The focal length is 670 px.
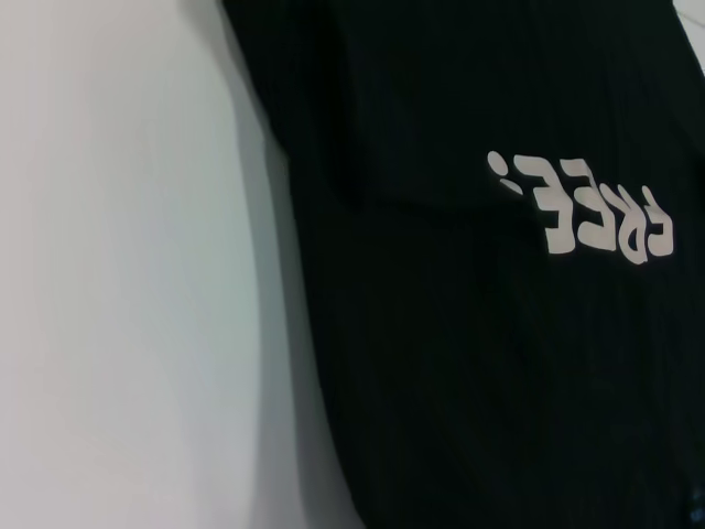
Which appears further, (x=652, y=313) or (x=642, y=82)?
(x=642, y=82)

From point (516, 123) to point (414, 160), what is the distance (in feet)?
0.328

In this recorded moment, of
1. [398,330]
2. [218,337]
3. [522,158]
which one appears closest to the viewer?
[218,337]

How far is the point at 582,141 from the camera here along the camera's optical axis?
388mm

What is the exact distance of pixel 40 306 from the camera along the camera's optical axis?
168 millimetres

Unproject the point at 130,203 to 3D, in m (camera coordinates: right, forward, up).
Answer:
(-0.062, 0.194, 0.019)

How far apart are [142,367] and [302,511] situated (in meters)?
0.062

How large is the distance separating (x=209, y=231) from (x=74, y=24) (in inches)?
2.87

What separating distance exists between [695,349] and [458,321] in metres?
0.207

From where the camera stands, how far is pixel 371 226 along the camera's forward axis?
245 millimetres

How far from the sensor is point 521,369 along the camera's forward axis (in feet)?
0.894

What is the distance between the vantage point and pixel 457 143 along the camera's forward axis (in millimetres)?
307

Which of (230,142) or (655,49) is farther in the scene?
(655,49)

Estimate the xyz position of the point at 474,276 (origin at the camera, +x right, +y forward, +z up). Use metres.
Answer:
(0.053, 0.274, -0.003)

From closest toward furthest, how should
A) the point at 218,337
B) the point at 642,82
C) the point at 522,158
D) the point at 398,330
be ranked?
the point at 218,337 → the point at 398,330 → the point at 522,158 → the point at 642,82

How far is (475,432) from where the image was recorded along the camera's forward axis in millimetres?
243

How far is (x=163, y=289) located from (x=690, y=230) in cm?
37.8

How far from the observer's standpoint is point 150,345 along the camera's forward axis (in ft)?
0.599

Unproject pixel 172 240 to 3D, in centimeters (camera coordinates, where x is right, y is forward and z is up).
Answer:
(-5.1, 19.8, 0.8)

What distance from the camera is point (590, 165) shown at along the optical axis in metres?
0.384

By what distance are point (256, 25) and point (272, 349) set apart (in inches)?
4.79

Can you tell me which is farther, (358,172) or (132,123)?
(358,172)

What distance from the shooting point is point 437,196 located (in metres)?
0.274
